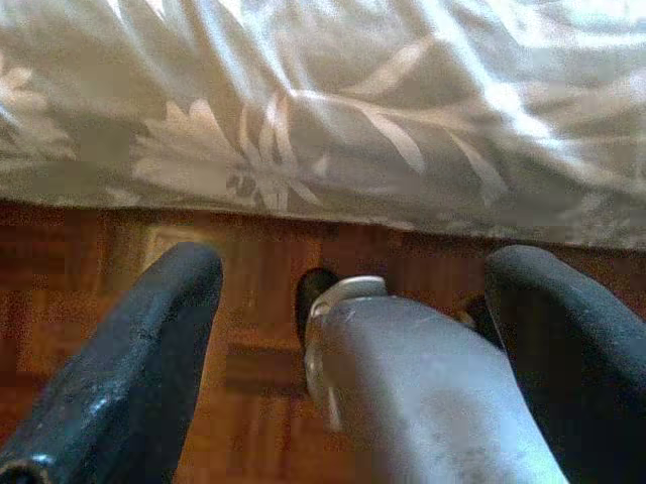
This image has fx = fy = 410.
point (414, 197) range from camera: 29.8 centimetres
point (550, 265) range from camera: 8.4 centimetres
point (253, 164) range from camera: 26.9 centimetres
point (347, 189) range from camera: 29.5 centimetres
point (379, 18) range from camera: 21.1 centimetres
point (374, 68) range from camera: 21.8 centimetres
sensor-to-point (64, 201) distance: 36.3 centimetres
